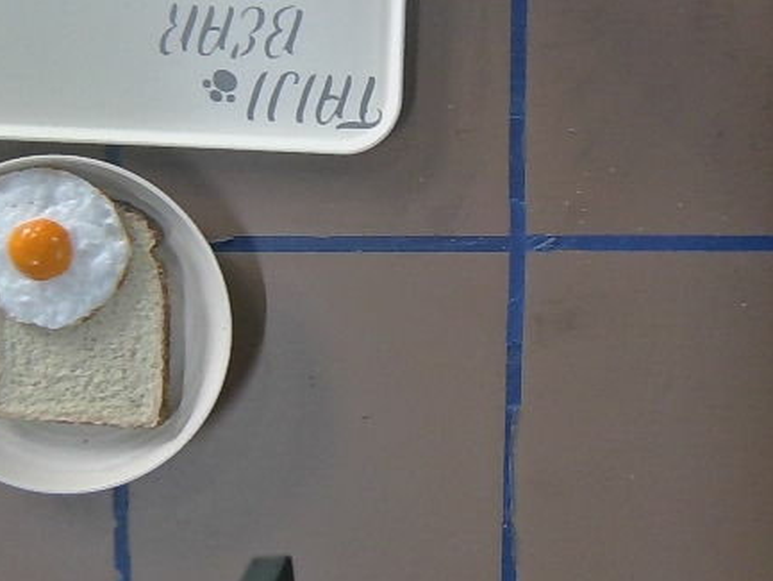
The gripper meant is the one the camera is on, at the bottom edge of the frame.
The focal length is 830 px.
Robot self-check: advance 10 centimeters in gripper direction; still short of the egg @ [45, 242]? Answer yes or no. yes
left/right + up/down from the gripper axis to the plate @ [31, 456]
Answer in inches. 10.7 inches left and 3.1 inches down
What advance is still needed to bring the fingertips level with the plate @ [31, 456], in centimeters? 30.9 centimeters
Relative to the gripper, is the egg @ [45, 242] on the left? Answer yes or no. yes
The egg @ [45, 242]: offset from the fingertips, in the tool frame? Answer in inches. 9.8 inches left, 1.8 inches up and 11.6 inches forward
